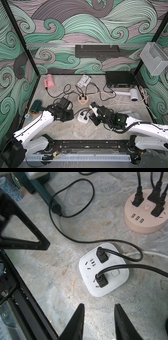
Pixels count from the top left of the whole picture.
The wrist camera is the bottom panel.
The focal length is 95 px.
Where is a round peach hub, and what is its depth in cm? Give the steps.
Position in the image: (147, 212)
Edge pixels: (126, 202), (166, 220)
Size in pixels = sqrt((166 - 126)^2 + (220 - 202)^2) = 44 px
True size ≈ 10.5 cm
Depth = focal length * true size / size in pixels = 95 * 10.5 / 44 = 22.7 cm
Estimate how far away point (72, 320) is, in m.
0.075
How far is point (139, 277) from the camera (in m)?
0.217
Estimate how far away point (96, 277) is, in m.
0.185
